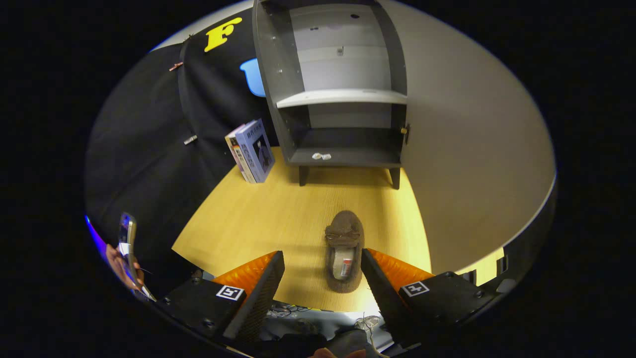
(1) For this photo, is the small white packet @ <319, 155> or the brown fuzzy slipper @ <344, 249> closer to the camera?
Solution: brown fuzzy slipper
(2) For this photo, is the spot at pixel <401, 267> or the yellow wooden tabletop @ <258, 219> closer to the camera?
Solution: spot at pixel <401, 267>
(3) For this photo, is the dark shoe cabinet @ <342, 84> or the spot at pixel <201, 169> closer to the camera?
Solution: dark shoe cabinet @ <342, 84>
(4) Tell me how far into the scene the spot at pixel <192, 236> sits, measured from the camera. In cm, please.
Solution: 48.0
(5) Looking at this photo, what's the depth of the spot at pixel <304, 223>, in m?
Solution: 0.472
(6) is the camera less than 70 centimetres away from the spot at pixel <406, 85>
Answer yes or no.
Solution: yes
